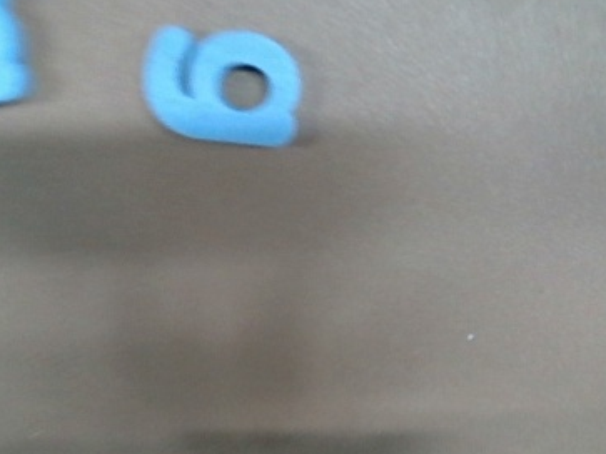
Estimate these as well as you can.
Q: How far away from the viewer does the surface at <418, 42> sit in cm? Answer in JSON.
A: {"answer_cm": 14.4}
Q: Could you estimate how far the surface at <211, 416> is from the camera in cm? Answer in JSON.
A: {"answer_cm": 16.1}
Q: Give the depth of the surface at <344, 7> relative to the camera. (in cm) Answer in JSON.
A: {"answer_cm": 14.2}
